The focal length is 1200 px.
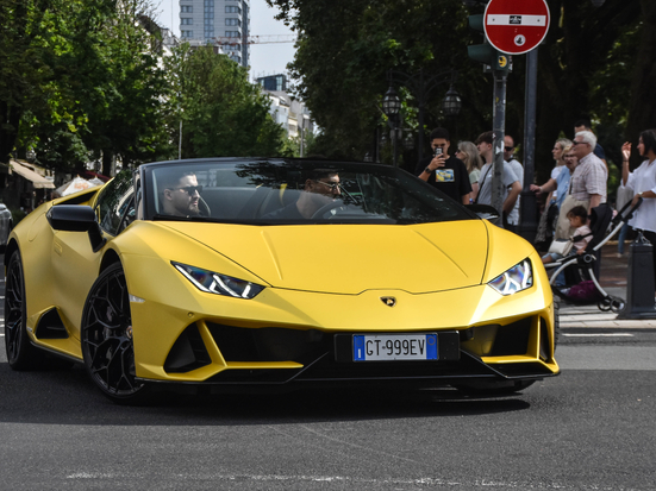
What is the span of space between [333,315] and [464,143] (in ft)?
25.3

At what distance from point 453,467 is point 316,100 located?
124 ft

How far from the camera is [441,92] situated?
38.2m

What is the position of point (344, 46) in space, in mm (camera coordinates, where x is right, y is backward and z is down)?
(520, -37534, -6214)

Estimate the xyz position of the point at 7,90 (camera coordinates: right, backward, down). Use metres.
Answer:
(-9.03, -33.72, -4.37)

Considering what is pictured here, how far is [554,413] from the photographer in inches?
216

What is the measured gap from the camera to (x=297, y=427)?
509 cm

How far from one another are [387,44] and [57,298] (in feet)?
73.3

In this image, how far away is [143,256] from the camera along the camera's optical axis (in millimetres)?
5495

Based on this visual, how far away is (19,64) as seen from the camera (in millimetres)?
33794

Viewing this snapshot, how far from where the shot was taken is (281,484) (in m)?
4.00

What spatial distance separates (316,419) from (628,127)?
18943 millimetres

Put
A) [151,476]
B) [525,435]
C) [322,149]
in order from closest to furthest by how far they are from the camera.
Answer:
[151,476]
[525,435]
[322,149]

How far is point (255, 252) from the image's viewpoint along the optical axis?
5429 millimetres

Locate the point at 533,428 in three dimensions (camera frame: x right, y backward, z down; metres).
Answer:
(0.87, -5.06, 0.77)

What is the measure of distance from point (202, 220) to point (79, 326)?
38.2 inches

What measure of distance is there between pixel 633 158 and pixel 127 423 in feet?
68.2

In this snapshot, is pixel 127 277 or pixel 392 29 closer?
pixel 127 277

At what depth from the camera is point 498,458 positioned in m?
4.42

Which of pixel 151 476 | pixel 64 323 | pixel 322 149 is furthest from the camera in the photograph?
pixel 322 149

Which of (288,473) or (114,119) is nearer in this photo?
(288,473)

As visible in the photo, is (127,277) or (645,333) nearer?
(127,277)

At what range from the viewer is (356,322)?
16.7 ft
